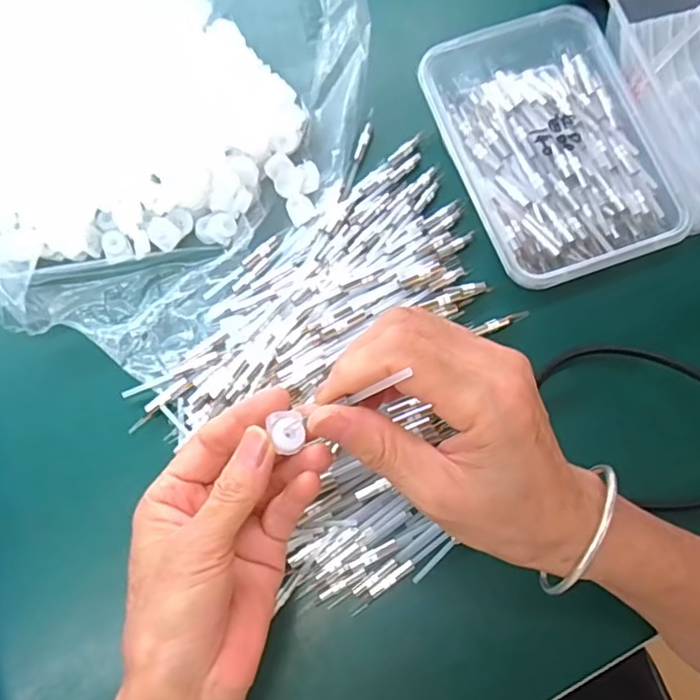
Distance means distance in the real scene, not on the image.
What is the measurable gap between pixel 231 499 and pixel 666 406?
26.5 cm

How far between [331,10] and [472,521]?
1.088 feet

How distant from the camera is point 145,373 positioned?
358 millimetres

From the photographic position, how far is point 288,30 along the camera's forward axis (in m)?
0.436

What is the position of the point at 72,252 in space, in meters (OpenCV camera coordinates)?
(-0.172, -0.057, 0.390)

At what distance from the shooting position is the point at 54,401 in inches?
14.05

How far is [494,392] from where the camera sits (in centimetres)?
20.3

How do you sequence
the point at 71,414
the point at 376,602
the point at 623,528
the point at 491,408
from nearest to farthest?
1. the point at 491,408
2. the point at 623,528
3. the point at 376,602
4. the point at 71,414

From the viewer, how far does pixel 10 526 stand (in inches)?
12.95

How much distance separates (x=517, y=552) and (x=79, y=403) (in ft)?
0.870

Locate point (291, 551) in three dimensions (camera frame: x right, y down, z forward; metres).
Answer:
(-0.032, 0.111, 0.312)

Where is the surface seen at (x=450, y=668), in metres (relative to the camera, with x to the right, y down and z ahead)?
(0.054, 0.173, 0.297)

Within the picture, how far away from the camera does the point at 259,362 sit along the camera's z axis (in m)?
0.345

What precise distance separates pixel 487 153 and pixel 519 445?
0.236 m

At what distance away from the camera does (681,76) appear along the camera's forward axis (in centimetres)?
43.1

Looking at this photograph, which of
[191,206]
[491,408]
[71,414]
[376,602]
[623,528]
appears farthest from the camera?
[191,206]

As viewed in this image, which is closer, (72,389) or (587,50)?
(72,389)

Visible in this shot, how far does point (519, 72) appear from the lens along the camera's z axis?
41.8cm

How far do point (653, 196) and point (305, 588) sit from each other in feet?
1.015

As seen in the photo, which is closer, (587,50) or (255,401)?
(255,401)

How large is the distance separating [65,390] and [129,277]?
8.0 cm

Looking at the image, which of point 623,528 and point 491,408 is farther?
point 623,528

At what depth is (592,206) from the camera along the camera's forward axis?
36.7 cm
